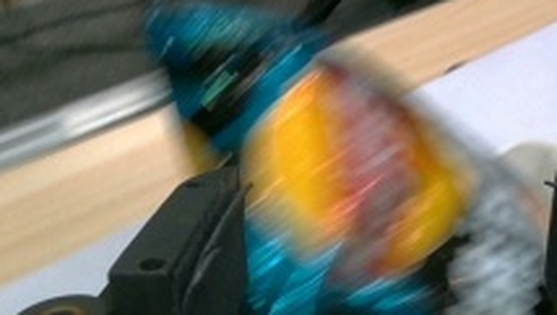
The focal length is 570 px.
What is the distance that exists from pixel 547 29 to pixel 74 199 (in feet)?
1.156

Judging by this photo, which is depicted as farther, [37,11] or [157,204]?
[37,11]

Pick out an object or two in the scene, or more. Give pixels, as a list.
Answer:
- snack bag (365, 290)

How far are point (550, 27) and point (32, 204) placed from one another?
37.5cm

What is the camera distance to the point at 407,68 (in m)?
0.376

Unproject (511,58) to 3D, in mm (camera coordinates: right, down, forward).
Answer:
(166, -70, 387)

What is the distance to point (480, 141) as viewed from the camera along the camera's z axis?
0.331m

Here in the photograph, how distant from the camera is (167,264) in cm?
7.2

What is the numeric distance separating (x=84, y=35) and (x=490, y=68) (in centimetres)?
119.6

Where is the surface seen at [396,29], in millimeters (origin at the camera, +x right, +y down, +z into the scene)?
(89, -95, 416)

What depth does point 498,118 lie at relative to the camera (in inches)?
13.64

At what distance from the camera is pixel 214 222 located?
0.085m

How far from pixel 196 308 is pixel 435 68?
33.2 centimetres

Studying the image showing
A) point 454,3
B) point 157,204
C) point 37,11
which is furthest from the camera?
point 37,11

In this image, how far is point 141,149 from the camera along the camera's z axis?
0.322 m

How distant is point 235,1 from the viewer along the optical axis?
1.530 metres

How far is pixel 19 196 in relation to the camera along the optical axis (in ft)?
0.975
